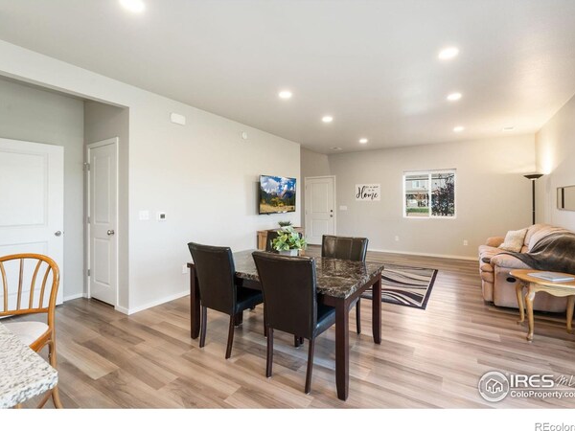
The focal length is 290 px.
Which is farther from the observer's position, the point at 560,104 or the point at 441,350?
the point at 560,104

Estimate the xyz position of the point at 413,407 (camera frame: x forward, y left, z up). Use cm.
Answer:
(179, -77, -117)

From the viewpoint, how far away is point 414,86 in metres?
3.38

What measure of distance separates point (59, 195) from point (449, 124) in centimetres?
586

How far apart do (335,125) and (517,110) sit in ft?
8.61

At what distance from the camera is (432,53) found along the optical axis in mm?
2632

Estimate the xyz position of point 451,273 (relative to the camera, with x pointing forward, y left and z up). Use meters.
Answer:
(5.11, -2.87, -1.01)

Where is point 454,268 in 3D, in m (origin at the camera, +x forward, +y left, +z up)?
(5.47, -3.12, -0.99)

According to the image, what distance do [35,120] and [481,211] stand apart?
770cm

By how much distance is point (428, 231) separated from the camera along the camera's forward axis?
676cm

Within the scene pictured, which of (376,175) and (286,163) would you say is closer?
(286,163)

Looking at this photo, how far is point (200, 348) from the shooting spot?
2.57m

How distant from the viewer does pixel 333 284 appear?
2023 mm

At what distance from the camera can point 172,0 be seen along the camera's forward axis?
1971 millimetres

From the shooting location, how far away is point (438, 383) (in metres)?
2.03

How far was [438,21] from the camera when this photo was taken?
85.4 inches

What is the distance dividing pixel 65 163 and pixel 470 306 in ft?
17.6

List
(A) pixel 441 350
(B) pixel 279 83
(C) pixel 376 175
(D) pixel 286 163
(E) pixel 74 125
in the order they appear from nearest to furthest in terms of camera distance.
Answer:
(A) pixel 441 350 < (B) pixel 279 83 < (E) pixel 74 125 < (D) pixel 286 163 < (C) pixel 376 175

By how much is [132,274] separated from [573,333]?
4.53m

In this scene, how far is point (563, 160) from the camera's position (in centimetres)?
406

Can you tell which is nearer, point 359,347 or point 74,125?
point 359,347

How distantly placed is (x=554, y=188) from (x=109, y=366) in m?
6.12

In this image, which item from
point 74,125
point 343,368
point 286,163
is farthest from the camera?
point 286,163
